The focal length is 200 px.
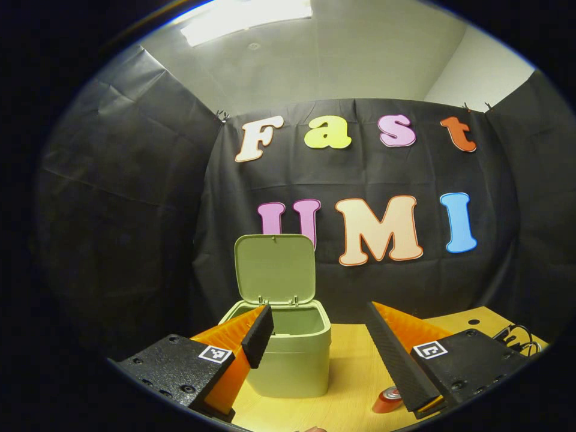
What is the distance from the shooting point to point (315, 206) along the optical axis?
0.779 m

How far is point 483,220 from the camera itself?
1.630 feet

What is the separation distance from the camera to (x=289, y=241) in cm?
43.1

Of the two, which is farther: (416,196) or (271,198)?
(271,198)

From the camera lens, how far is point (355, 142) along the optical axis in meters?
0.781

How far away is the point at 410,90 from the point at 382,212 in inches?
85.28

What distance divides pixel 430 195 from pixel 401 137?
34.1cm

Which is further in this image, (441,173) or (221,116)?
(221,116)

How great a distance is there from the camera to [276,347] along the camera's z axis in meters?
0.249

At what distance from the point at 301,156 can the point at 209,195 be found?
1.775 feet

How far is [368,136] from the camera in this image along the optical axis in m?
0.764

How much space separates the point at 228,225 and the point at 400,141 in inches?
37.53

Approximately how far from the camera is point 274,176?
2.880ft

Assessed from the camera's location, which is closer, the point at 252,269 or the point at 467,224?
the point at 252,269

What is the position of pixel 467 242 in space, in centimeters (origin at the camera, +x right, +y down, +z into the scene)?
(73.0, 12.2, 52.3)

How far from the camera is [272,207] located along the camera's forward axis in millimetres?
860

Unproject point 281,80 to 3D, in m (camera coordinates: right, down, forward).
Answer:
(-0.160, -1.729, 1.660)
